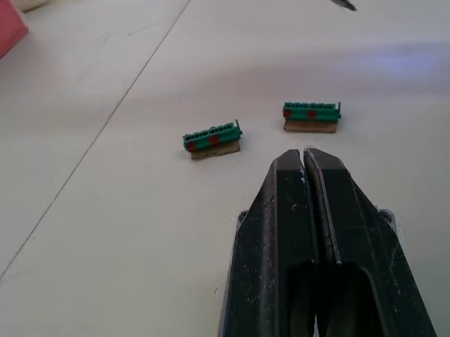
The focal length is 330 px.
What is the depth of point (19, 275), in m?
0.23
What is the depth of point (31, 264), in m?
0.23
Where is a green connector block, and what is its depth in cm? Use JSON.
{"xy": [217, 135], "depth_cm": 26.8}
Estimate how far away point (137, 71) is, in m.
0.39
